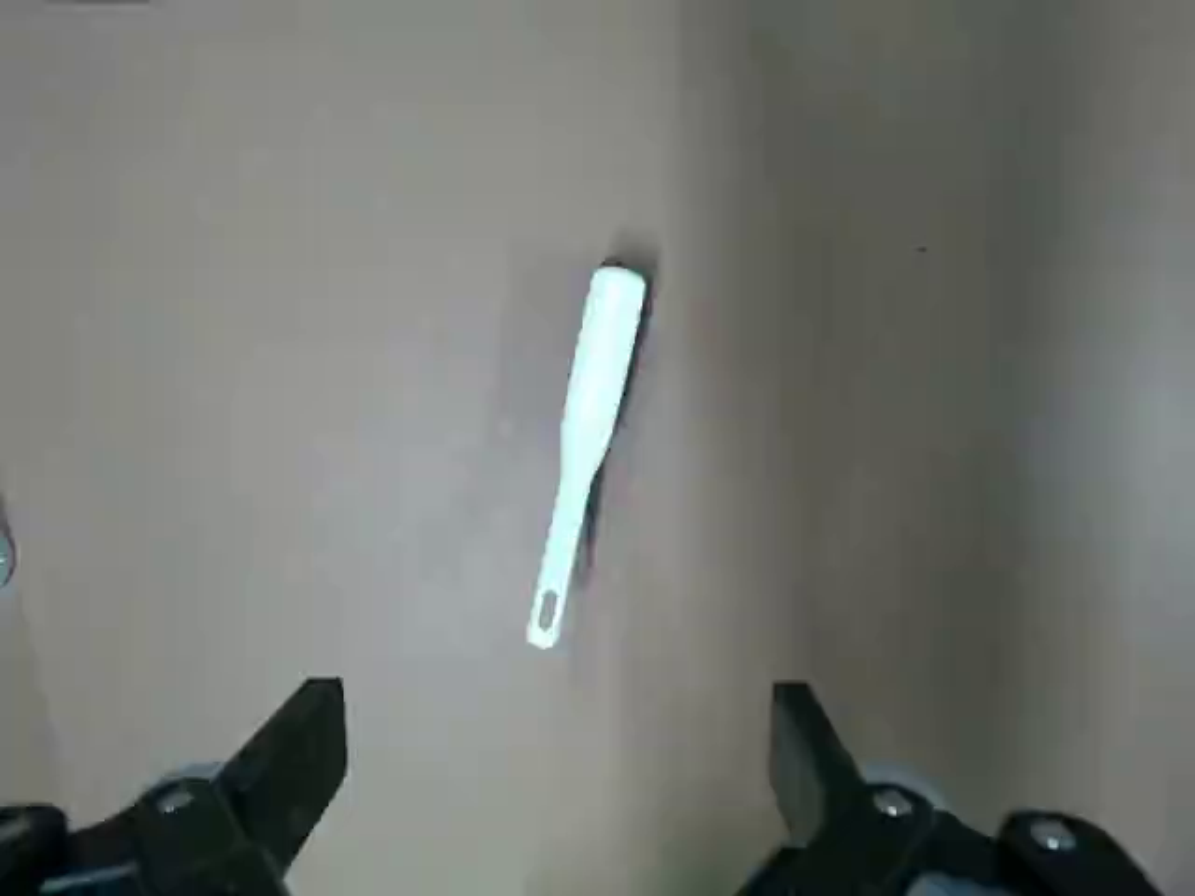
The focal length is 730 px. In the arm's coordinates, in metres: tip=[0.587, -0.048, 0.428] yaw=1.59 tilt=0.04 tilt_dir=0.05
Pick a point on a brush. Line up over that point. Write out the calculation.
Brush: pixel (585, 437)
Spot straight below the gripper: (597, 438)
Gap right in the image ≈ -0.009 m
Gap up in the image ≈ 0.001 m
Image right, in the arm's axes = (cos(yaw), sin(yaw)) = (cos(1.59), sin(1.59)) = (-0.019, 1.000)
Image up, in the arm's axes = (-sin(yaw), cos(yaw)) = (-1.000, -0.019)
Move = gap right × image right + gap up × image up = -0.009 × (-0.019, 1.000) + 0.001 × (-1.000, -0.019) = (-0.001, -0.009) m
Goal = tip + move = (0.587, -0.048) + (-0.001, -0.009) = (0.586, -0.057) m
Length of the move = √((-0.001)² + (-0.009)²) = 0.009 m
Lined up before the move (within 0.02 m)? 0.009 < 0.02, so yes
